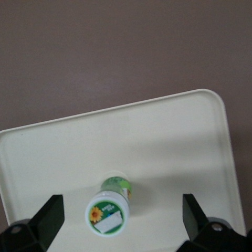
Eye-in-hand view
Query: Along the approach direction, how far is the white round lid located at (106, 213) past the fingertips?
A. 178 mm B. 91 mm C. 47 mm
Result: B
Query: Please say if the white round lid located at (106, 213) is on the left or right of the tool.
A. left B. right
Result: A
